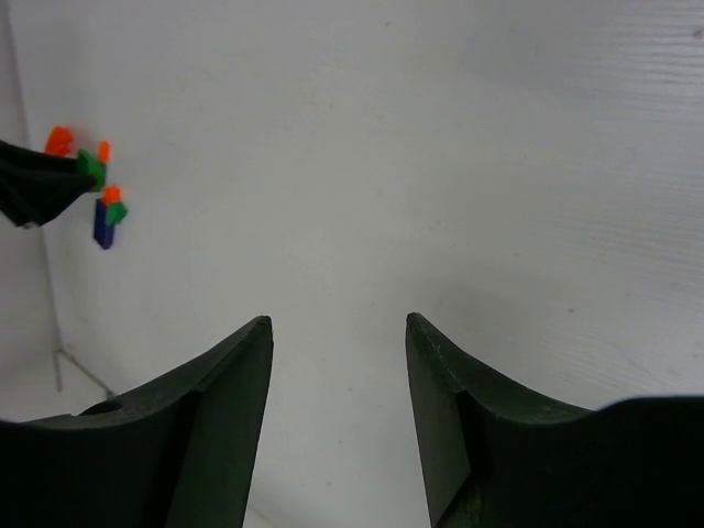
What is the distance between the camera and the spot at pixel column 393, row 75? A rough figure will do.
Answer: Roughly 30 centimeters from the viewpoint.
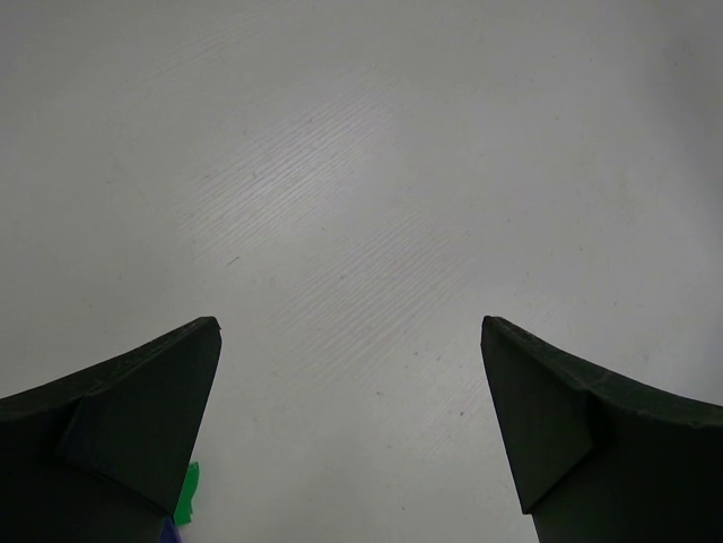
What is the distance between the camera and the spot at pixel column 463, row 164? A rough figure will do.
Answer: Roughly 39 centimeters from the viewpoint.
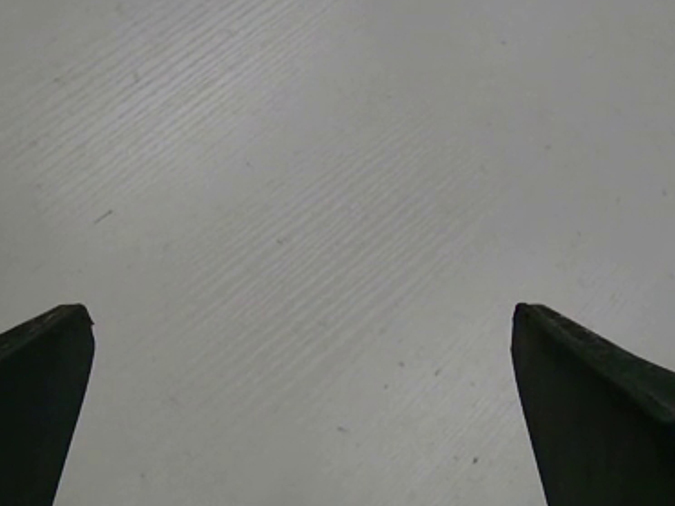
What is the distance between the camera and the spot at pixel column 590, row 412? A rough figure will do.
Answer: Roughly 11 centimeters from the viewpoint.
